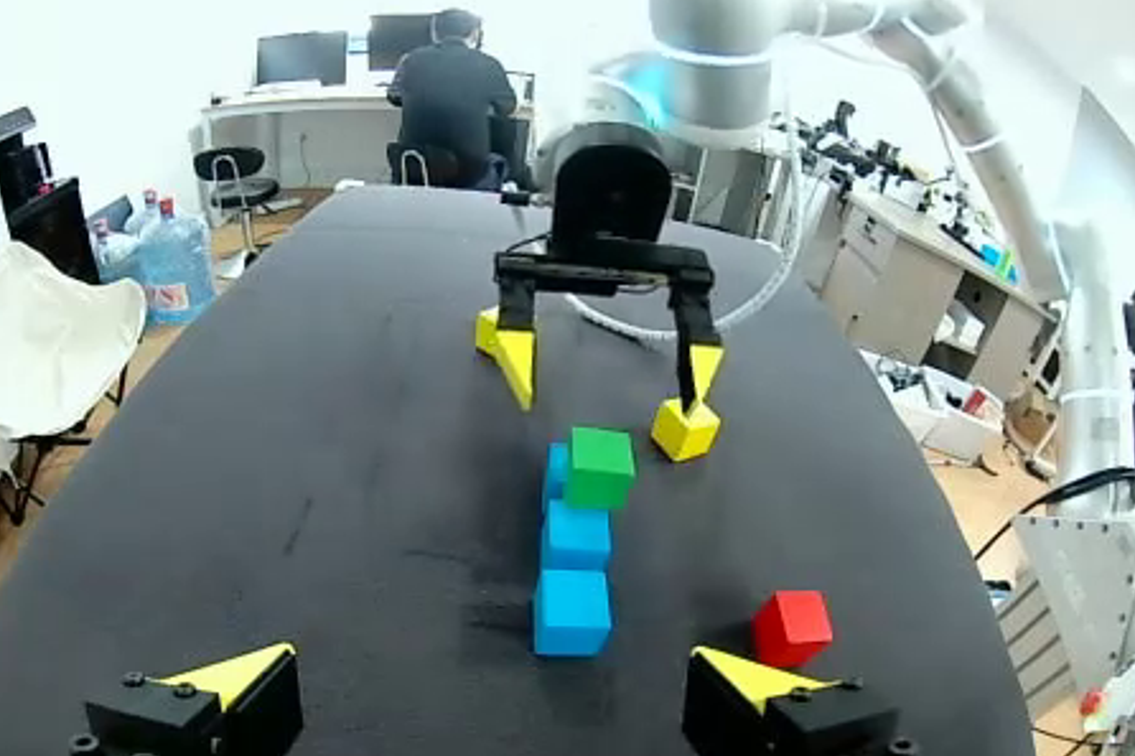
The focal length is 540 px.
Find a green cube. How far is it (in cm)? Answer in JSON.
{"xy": [599, 459], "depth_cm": 25.6}
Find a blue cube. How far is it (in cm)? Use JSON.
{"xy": [571, 599], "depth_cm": 23.2}
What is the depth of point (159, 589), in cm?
24.1
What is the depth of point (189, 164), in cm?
214.4
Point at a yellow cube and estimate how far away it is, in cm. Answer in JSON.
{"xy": [683, 434], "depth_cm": 33.1}
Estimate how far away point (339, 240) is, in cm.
56.9
